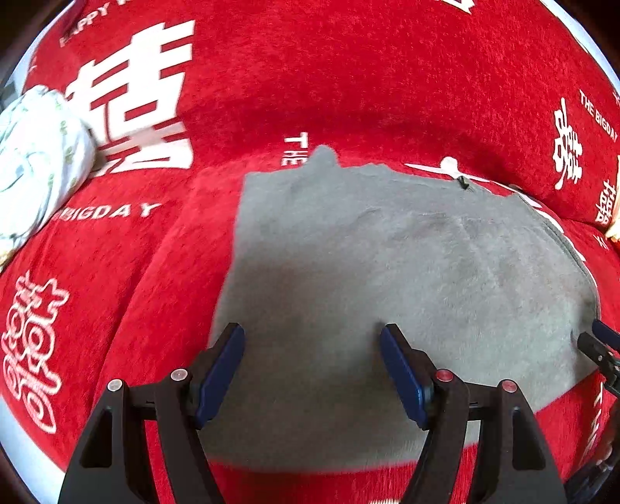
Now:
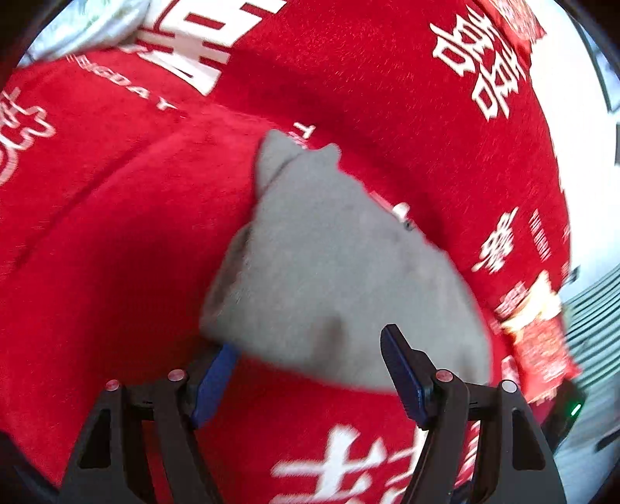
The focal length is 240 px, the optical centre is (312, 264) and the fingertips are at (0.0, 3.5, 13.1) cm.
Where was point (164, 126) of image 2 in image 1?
[156, 229]
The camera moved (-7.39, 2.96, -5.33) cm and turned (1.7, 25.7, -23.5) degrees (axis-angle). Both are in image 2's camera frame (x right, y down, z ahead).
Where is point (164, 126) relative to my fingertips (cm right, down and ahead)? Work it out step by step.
Match in image 1: (156, 229)
Lens distortion: significant, but it mostly cancels in the depth
Corrected for the turn = (156, 229) rotated by (-1.7, -25.7, 23.5) degrees = (-23, 98)
Disparity in x = -23 - 164 = -187 px
Pixels from centre = -23 - 312 = -335 px
Depth = (focal length × move right - pixels from centre × move ahead) / disparity = (240 × (-7.39) - (-335) × (-5.33)) / (-187) = (-1773.6 - 1785.55) / (-187) = -3559.15 / (-187) = 19.0 cm
Right of the camera ≈ -15.9 cm
Down from the camera ≈ -15.0 cm
From the fingertips = (right, down, depth) - fingertips = (-15.9, -15.0, 19.0) - (0.0, 3.5, 13.1) = (-15.9, -18.5, 5.9) cm
Between the fingers? no
